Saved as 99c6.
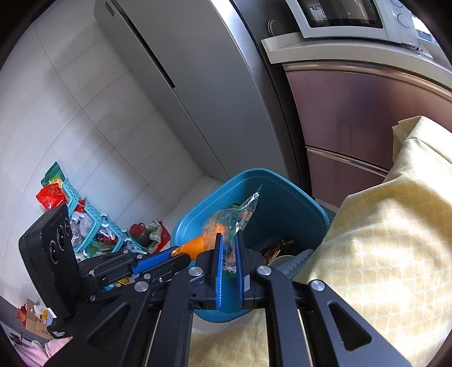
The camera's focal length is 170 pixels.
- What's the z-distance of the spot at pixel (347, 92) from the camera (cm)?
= 31.1
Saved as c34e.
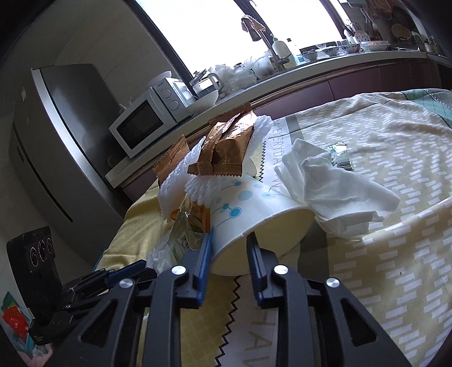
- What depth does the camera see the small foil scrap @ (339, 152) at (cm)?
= 17.9
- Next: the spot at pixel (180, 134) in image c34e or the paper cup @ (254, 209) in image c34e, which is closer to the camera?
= paper cup @ (254, 209) in image c34e
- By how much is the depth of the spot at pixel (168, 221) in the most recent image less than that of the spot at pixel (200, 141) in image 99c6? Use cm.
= 80.6
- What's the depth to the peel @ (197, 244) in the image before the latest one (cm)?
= 17.2
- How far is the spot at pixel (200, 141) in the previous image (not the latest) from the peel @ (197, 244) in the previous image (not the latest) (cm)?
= 94.4
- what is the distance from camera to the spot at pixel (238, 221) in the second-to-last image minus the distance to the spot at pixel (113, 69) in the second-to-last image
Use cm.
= -60.7
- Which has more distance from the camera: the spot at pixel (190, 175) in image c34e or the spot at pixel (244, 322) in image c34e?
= spot at pixel (190, 175) in image c34e
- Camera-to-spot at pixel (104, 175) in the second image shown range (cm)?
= 73.9
